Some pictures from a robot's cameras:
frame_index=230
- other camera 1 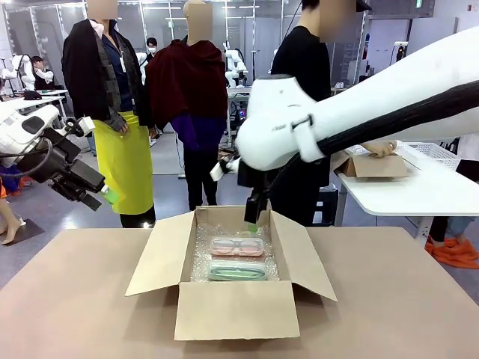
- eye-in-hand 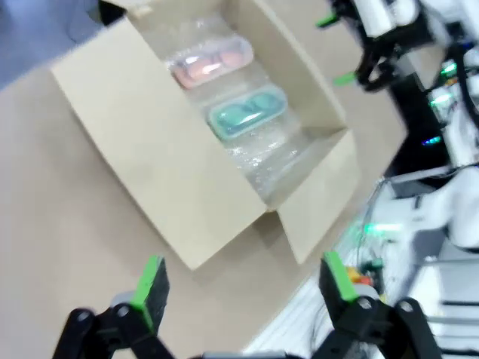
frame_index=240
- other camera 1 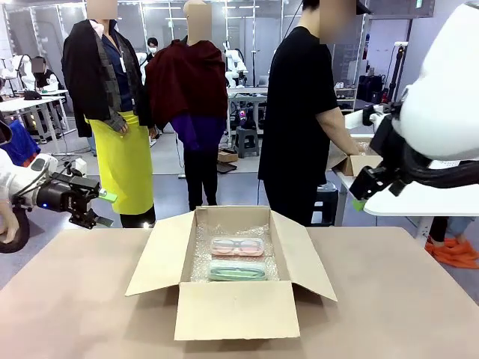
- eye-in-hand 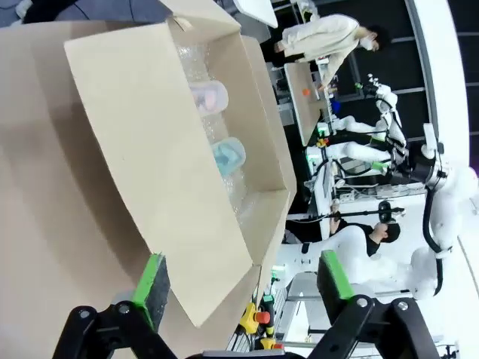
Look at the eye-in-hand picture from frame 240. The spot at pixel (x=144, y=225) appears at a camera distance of 0.245 m.
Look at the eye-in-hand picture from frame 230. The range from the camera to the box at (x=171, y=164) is 0.329 m.
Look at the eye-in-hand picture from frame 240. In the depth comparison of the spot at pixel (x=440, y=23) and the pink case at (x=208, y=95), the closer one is the pink case at (x=208, y=95).
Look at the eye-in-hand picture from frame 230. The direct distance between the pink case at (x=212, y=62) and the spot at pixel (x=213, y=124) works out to 0.115 m.
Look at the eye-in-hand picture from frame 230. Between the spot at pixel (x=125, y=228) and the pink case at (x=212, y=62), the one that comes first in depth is the spot at pixel (x=125, y=228).
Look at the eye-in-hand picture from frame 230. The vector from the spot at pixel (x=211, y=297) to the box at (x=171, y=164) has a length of 0.225 m.
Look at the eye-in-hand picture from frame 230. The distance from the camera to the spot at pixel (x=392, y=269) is 0.898 m.
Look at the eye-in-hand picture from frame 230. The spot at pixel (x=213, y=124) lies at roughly 0.451 m from the camera.
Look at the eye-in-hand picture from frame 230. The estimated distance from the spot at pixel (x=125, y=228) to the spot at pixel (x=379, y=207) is 0.837 m.
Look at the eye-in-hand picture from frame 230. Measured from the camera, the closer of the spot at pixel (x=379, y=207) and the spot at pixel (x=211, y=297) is the spot at pixel (x=211, y=297).
